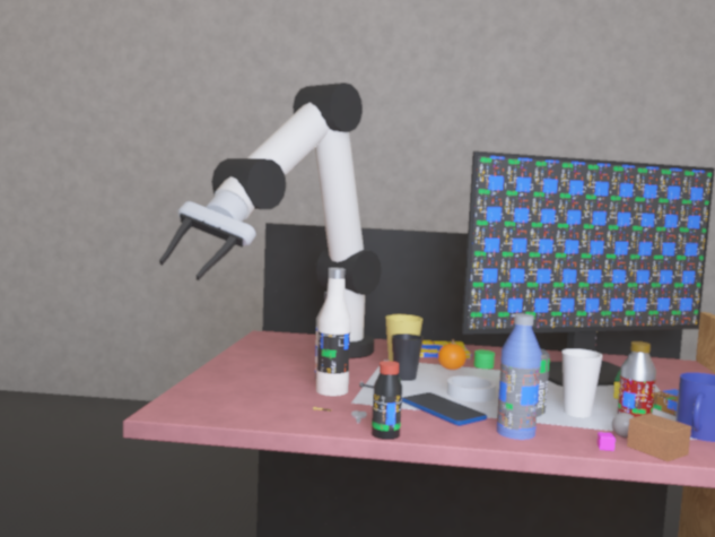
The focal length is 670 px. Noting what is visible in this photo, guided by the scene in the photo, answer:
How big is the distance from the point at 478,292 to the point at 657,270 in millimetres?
439

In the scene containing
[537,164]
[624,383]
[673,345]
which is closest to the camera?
[624,383]

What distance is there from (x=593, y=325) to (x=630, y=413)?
1.146ft

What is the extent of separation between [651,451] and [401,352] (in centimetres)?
50.3

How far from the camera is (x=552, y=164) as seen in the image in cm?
136.7

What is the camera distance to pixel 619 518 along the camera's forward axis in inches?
72.36

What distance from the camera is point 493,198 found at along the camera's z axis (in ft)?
4.39

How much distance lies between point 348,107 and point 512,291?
0.51 meters

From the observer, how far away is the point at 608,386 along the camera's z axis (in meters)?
1.37

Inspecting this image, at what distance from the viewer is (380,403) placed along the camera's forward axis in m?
1.02

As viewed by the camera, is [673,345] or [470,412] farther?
[673,345]

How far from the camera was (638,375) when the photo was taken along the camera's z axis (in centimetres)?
110.6

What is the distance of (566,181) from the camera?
1.38 metres

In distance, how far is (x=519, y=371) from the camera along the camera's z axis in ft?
3.41

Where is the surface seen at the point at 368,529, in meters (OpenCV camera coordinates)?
(0.033, 0.751, 1.935)

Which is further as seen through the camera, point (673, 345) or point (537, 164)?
point (673, 345)

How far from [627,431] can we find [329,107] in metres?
0.83

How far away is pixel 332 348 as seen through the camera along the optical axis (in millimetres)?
1229

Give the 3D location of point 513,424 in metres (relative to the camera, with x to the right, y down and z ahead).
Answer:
(0.245, 0.245, 1.049)

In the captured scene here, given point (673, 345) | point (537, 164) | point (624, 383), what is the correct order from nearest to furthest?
point (624, 383)
point (537, 164)
point (673, 345)

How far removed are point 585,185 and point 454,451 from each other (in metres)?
0.68

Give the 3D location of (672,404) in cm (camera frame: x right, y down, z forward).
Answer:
(56.8, 24.4, 119.5)
